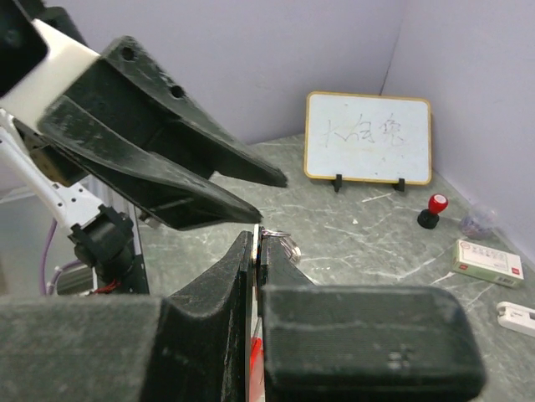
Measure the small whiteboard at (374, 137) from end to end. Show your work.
Actual size ~ 29.8 cm
Edge pixels: (305, 134), (429, 141)
Apparent size = sqrt((429 - 305)**2 + (141 - 134)**2) = 124 px
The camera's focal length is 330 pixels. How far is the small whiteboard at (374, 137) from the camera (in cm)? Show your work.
Depth = focal length * actual size / apparent size = 330 * 29.8 / 124 = 79.3 cm
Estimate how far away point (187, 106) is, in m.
0.190
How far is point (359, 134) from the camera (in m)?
0.778
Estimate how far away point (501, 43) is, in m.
0.623
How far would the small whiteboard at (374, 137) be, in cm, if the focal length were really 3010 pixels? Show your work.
Depth = focal length * actual size / apparent size = 3010 * 29.8 / 124 = 723.4 cm
